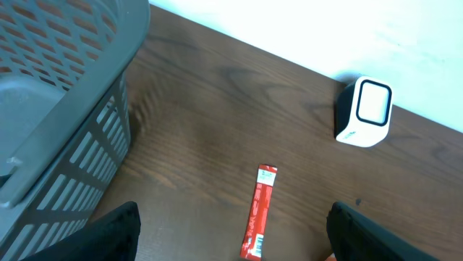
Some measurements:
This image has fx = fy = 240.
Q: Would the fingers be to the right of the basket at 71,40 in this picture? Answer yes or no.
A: yes
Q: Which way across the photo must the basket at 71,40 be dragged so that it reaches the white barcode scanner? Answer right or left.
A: right
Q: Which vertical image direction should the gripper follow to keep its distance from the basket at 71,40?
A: down
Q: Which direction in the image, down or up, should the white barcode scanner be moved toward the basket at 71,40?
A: up
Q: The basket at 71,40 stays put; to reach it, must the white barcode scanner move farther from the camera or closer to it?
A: closer
